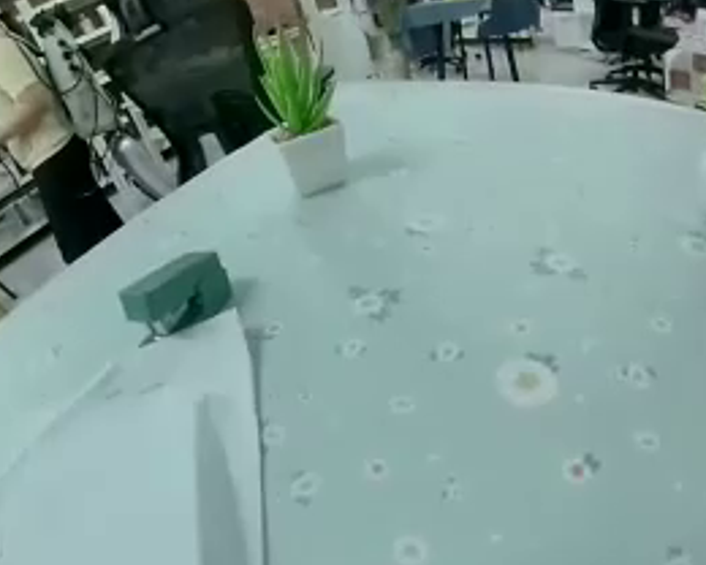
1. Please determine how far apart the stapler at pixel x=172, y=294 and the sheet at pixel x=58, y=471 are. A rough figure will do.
11 centimetres
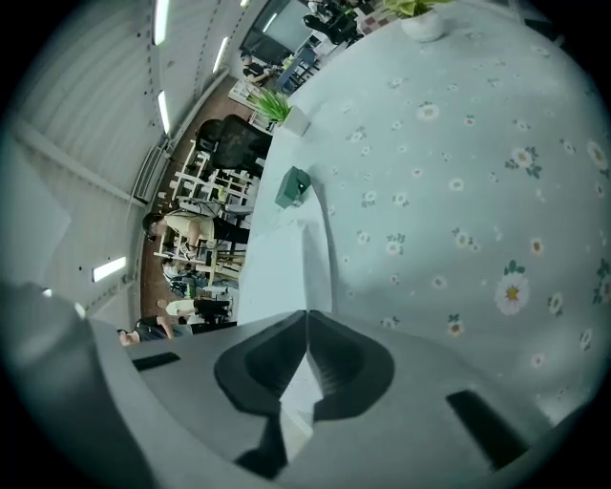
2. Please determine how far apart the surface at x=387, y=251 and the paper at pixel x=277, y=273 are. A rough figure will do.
15 centimetres
